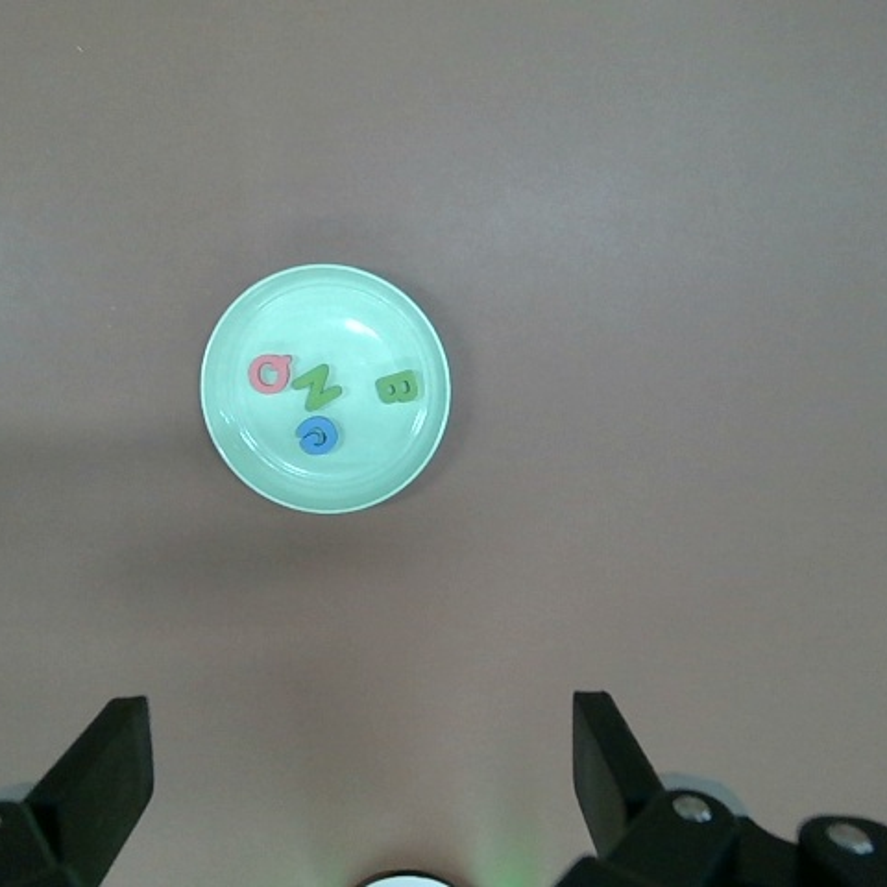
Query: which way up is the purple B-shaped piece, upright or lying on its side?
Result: The B-shaped piece is green, not purple, and it looks turned on its side.
Query: After a 0.21 meters push forward along its pointing axis, is the end effector still shy of the mint plate at pixel (246, 461)?
Result: Yep.
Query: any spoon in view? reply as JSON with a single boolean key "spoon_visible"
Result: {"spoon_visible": false}
Query: Is the mint plate at pixel (246, 461) positioned to the left or right of the gripper in this frame?
Result: left
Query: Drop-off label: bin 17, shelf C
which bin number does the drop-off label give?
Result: Bin 17
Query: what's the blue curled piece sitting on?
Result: It's sitting on the round mint-green plate.
